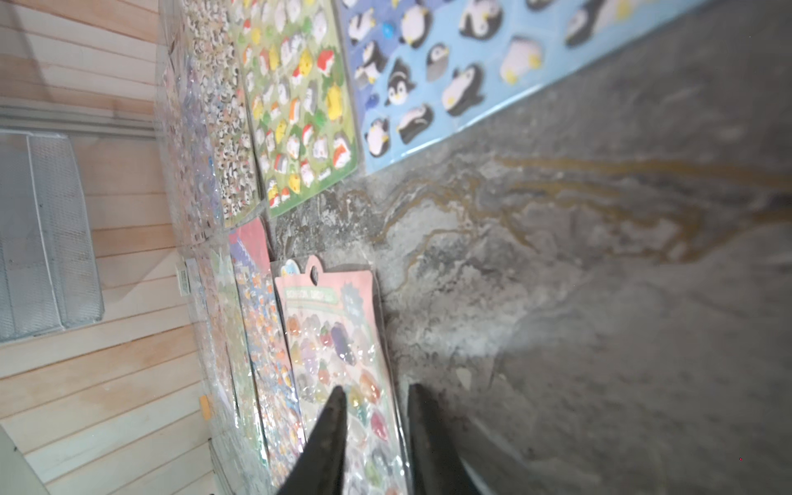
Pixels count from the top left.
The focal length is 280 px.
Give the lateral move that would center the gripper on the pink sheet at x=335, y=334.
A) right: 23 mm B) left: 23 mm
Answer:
B)
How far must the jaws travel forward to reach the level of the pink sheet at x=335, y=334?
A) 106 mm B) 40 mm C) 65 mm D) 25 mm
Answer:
B)
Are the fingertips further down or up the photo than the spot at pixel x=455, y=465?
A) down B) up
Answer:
B)
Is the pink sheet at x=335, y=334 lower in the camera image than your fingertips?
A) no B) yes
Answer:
A)
